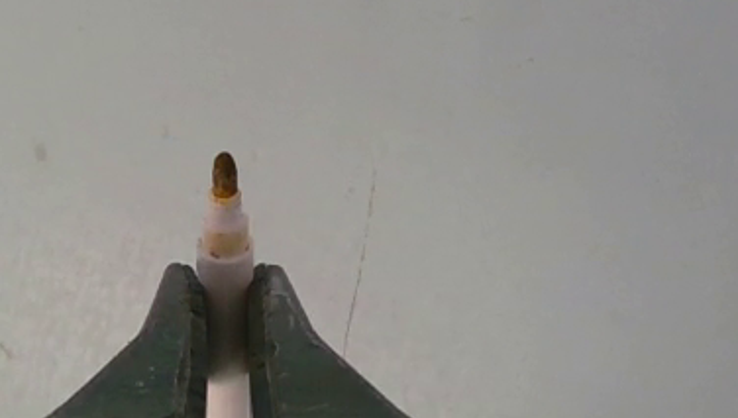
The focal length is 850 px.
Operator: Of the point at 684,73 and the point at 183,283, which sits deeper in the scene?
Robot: That's the point at 684,73.
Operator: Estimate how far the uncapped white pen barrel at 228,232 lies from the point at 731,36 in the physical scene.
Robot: I'd say 0.137 meters.
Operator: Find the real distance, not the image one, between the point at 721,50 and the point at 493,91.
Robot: Around 0.053 meters, point to point.
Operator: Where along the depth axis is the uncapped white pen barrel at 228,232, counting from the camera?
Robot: 0.137 meters, roughly.
